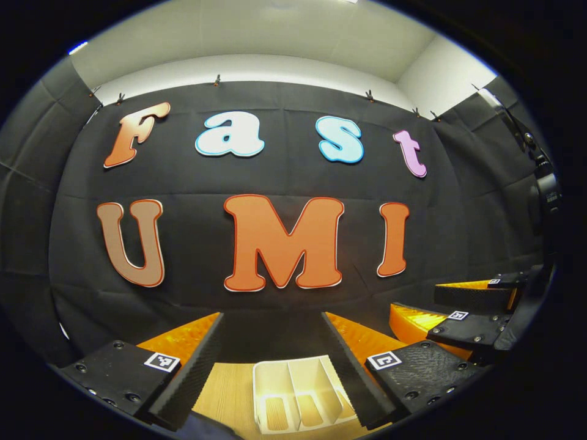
Query: Estimate the distance that separates point (369,121) and point (179,208). I need it in mm.
Result: 887
Query: depth check: point (369,121) vs point (179,208), which is farther
Result: point (369,121)
Query: camera to point (312,305) distance pls
I need it in mm.
Result: 602
Query: If I'm looking through this camera, how far away is point (243,294)? I need it in mm.
Result: 553
Query: What's the range from the camera to point (167,324)? I need it in mm.
Result: 492
